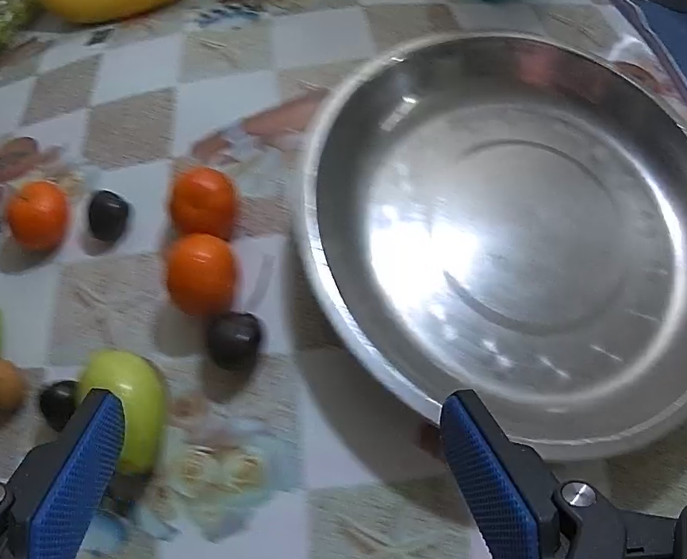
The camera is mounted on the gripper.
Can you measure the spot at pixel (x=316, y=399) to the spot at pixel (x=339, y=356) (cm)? Roughly 2 centimeters.
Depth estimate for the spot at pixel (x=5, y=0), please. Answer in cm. I'd estimate 31 centimeters.
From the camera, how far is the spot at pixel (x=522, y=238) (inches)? I'd estimate 9 inches.
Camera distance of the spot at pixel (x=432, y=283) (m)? Close to 0.22 meters.
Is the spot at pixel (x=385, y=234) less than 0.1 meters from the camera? Nope
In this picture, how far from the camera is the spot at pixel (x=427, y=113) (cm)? Roughly 26 centimeters.
